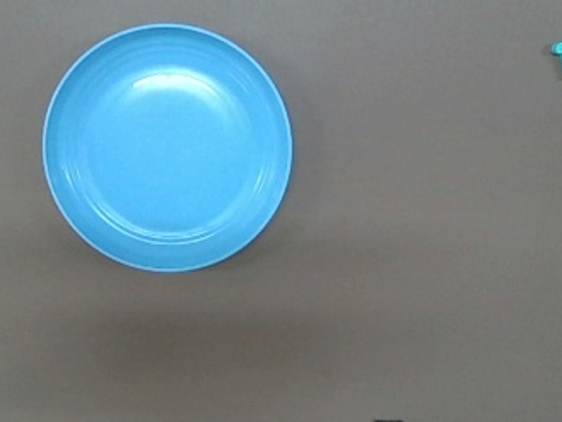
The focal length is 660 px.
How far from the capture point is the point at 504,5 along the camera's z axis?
1.790ft

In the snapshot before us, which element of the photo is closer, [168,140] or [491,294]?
[168,140]

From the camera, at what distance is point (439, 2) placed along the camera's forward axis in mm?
540

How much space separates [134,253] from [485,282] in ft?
0.99

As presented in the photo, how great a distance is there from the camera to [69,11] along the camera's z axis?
20.18 inches

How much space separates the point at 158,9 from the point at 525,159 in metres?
0.33

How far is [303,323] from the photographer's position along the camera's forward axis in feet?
1.90

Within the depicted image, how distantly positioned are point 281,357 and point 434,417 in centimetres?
14.8

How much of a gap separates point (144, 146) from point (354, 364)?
0.861 ft

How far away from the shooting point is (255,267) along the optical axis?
1.861ft

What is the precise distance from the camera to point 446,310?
0.59 metres

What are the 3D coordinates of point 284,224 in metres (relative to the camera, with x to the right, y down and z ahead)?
(0.002, 0.011, 0.562)

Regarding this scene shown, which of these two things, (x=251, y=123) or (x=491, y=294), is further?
(x=491, y=294)

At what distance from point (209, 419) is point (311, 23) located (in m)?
0.35

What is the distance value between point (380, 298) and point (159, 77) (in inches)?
10.38

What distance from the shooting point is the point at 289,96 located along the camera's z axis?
1.781 ft

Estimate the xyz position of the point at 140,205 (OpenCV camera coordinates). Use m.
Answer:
(-0.116, -0.004, 0.541)

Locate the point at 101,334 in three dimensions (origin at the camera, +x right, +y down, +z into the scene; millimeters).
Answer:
(-156, 106, 566)

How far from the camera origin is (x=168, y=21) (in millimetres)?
522

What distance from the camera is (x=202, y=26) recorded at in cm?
52.6
